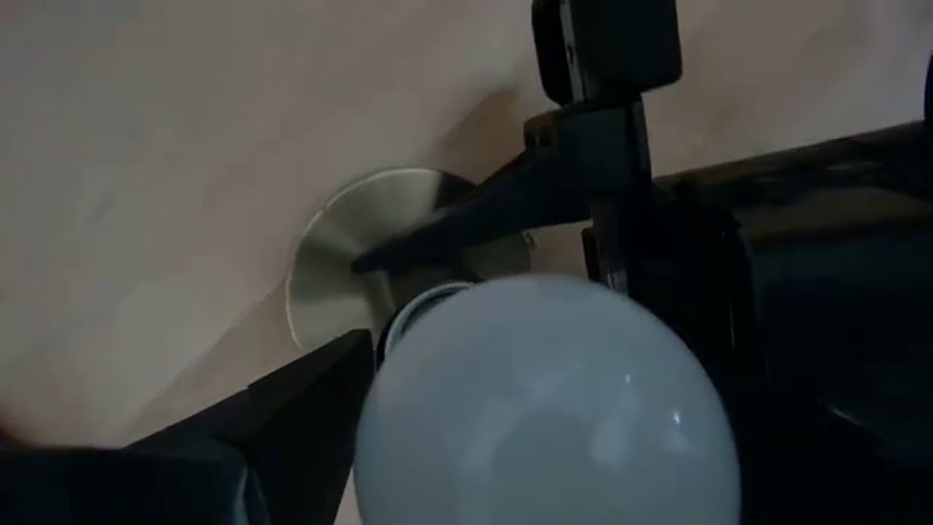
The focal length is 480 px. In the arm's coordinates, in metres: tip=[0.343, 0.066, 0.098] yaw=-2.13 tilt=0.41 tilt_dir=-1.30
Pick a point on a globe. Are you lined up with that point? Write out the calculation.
Globe: at (547, 401)
Spot straight below the gripper: (516, 344)
Offset right in the image ≈ -0.013 m (as if seen from straight overhead; perspective puts the point's pixel right of the landing spot)
Offset up in the image ≈ 0.004 m
Image right, in the arm's axes = (cos(yaw), sin(yaw)) = (cos(-2.13), sin(-2.13)) = (-0.531, -0.848)
Image up, in the arm's axes = (-sin(yaw), cos(yaw)) = (0.848, -0.531)
Move = offset right * image right + offset up * image up = -0.013 * (-0.531, -0.848) + 0.004 * (0.848, -0.531) = (0.010, 0.009) m
New position = tip + move = (0.343, 0.066) + (0.010, 0.009) = (0.353, 0.075) m
Distance to move = sqrt(0.010^2 + 0.009^2) = 0.013 m
Lined up (within 0.02 m)? 0.013 < 0.02, so yes
